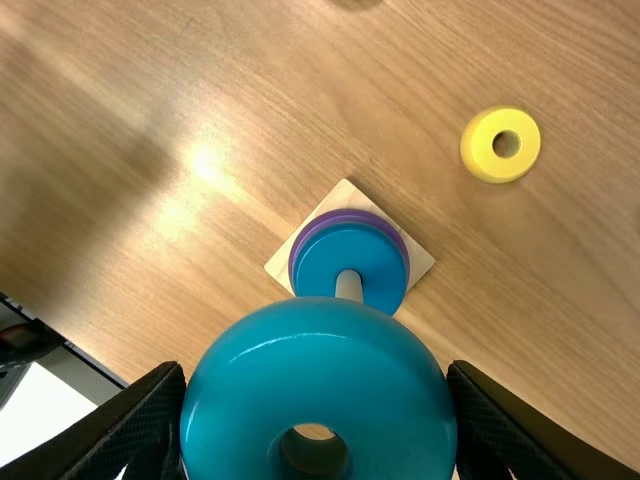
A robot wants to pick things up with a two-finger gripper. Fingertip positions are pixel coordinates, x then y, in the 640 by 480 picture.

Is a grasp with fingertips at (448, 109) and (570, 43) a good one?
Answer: No

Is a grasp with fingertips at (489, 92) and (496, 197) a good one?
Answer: Yes

